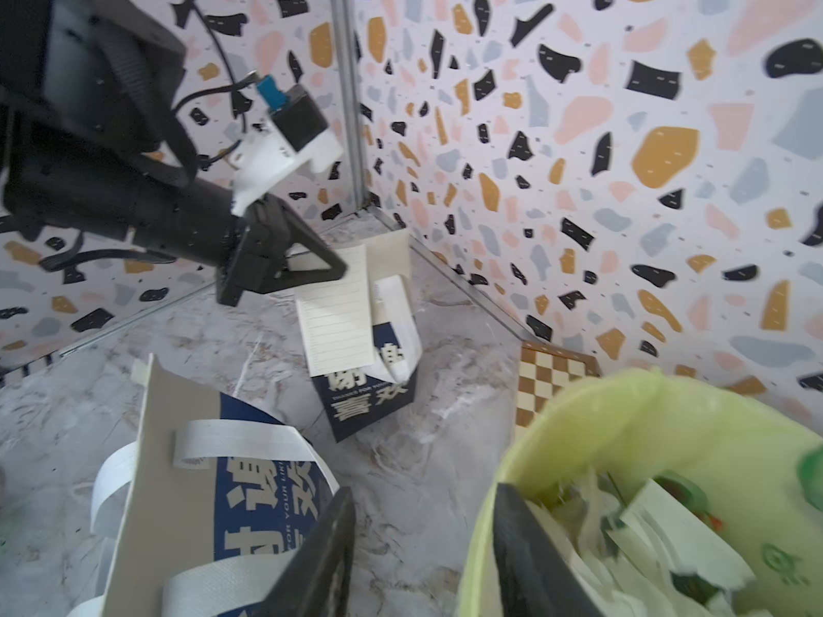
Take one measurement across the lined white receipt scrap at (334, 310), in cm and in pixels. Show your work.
True span: about 6.6 cm
Edge pixels: (298, 316), (369, 305)
Apparent span = sqrt((369 - 298)^2 + (316 - 305)^2) = 72 px
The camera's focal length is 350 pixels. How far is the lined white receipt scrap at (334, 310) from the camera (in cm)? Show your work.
Distance from the camera = focal length * true span / apparent span = 350 * 6.6 / 72 = 32.1 cm
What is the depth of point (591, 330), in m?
0.549
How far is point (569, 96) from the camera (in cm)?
41.5
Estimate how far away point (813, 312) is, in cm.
33.6
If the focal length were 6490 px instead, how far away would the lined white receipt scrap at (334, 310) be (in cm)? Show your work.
Distance from the camera = focal length * true span / apparent span = 6490 * 6.6 / 72 = 594.9 cm
